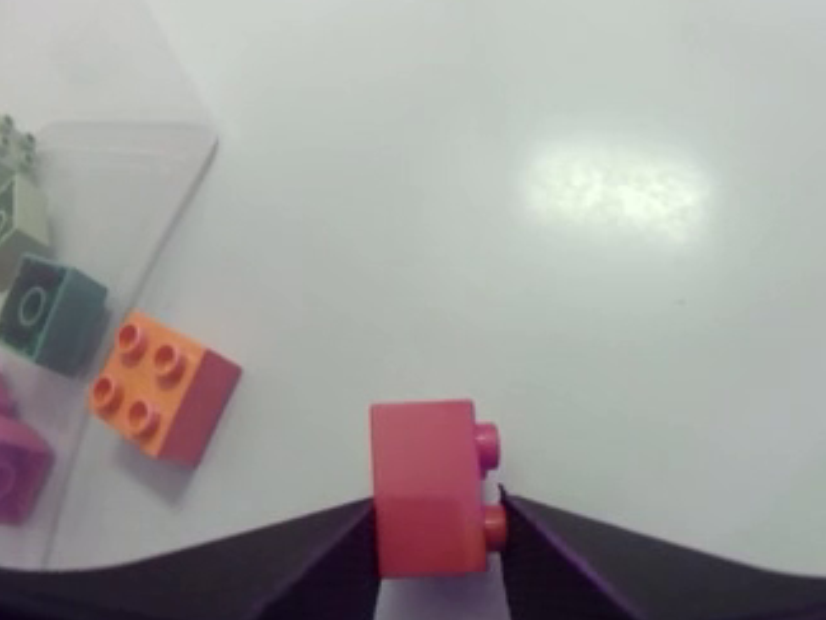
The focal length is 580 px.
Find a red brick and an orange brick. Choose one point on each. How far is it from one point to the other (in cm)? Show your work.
Red brick: at (425, 481), depth ≈ 9.7 cm
Orange brick: at (163, 384), depth ≈ 13.6 cm
Gap across the image ≈ 7.0 cm
Depth gap = 13.6 − 9.7 = 3.9 cm
Distance = √(gap across the image² + depth gap²) = √(7.0² + 3.9²) = 8.0 cm
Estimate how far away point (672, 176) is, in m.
0.146
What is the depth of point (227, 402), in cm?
15.1
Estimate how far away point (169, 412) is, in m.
0.133
